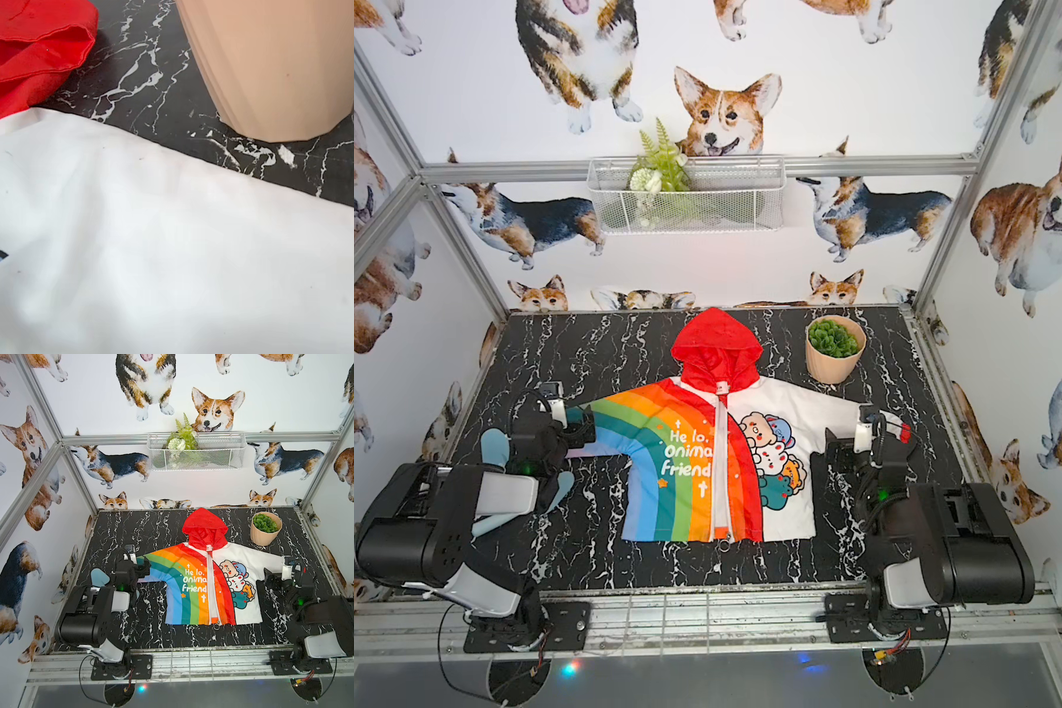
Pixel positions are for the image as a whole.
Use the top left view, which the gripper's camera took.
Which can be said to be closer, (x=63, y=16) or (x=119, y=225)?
(x=119, y=225)

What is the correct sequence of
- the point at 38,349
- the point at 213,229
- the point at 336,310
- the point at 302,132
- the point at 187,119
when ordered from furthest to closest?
the point at 187,119
the point at 302,132
the point at 213,229
the point at 38,349
the point at 336,310

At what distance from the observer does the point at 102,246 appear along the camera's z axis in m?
0.192

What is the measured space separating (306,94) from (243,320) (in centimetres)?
12.0

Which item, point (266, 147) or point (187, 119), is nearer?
point (266, 147)

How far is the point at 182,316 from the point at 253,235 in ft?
0.165

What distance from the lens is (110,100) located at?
30.8cm

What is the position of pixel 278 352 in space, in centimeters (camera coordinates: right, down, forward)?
(4.2, 6.9, 13.4)

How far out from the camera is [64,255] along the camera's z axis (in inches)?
7.60

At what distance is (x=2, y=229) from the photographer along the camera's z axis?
21.7 centimetres

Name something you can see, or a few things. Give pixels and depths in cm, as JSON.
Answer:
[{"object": "white sleeve", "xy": [275, 285], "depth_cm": 15.3}]

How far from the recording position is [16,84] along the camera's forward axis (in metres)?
0.313

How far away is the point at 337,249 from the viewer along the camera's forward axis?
154 mm

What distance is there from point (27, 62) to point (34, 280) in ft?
0.650

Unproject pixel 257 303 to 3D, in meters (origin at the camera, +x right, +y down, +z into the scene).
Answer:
(0.036, 0.054, 0.150)

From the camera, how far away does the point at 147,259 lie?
0.179m

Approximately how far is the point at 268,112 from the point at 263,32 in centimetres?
5.0

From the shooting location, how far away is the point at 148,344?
0.488ft
